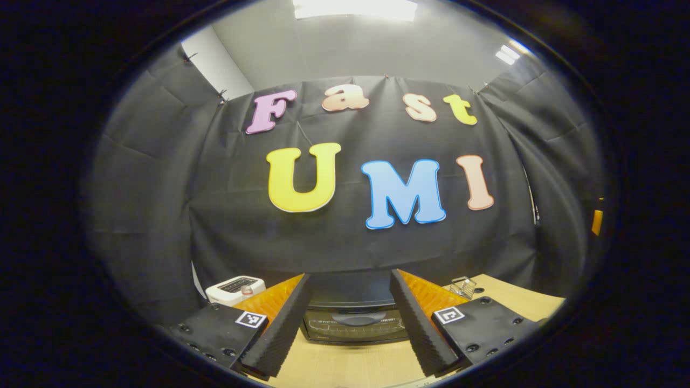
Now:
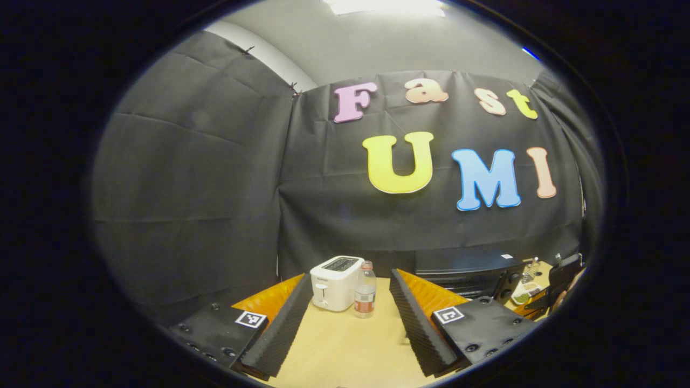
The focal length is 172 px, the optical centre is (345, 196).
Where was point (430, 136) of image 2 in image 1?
[337, 147]
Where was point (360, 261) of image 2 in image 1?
[258, 282]
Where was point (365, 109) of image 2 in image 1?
[278, 119]
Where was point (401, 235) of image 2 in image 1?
[304, 256]
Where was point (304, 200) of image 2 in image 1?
[210, 217]
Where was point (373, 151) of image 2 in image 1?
[275, 166]
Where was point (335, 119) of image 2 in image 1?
[247, 131]
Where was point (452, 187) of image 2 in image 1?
[361, 203]
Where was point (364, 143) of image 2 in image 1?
[268, 157]
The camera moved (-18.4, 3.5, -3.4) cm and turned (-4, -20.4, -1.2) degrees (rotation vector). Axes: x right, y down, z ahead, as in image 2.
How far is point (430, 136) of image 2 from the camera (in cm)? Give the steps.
Same point in image 1: (337, 147)
Lens distortion: too large to triangulate
Estimated depth ≈ 73.0 cm
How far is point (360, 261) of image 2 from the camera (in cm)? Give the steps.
Same point in image 1: (258, 282)
Lens distortion: too large to triangulate
Estimated depth ≈ 60.0 cm
